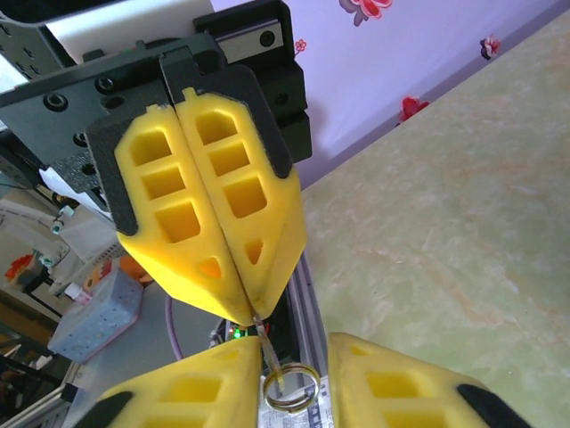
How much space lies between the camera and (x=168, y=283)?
94 millimetres

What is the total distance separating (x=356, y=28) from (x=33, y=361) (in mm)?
3412

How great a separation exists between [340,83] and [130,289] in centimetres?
62.3

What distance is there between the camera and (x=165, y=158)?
0.313 ft

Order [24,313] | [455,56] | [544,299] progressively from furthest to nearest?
[24,313] > [455,56] > [544,299]

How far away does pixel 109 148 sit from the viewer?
9.7cm

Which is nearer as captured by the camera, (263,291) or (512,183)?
(263,291)

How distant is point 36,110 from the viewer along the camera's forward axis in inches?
4.16

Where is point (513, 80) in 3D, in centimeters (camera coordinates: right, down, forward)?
(34.2, -20.3, 52.0)

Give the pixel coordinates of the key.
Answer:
[260,334]

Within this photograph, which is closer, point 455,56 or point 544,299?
point 544,299

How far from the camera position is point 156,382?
0.067m

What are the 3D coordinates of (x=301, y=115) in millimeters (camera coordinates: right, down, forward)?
(6, -44, 153)

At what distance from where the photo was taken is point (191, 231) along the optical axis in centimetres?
9.8

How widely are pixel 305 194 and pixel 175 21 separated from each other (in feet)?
1.807

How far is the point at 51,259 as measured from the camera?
3.742 ft

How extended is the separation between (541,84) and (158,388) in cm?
59.7

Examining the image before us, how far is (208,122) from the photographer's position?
102 millimetres
